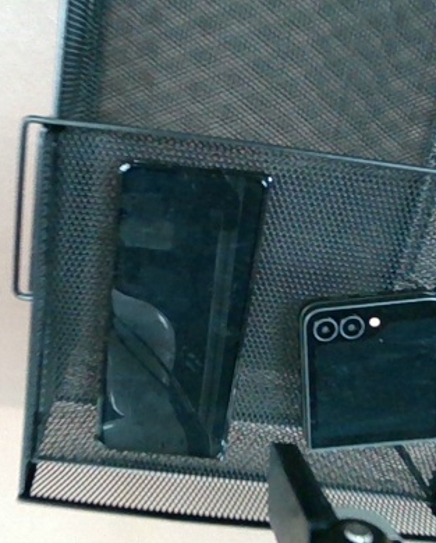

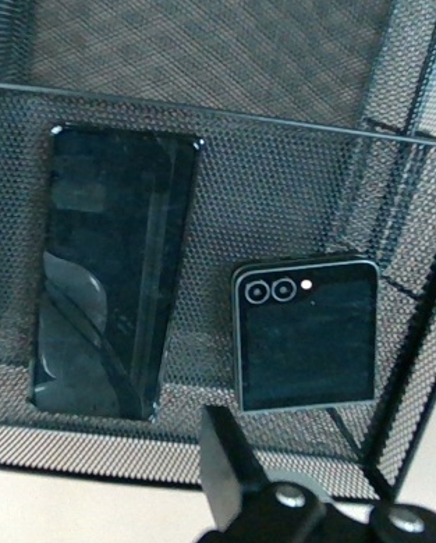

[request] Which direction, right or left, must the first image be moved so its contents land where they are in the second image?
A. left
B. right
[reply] A
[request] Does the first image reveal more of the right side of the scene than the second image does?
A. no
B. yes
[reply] A
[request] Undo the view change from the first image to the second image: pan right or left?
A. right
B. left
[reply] B
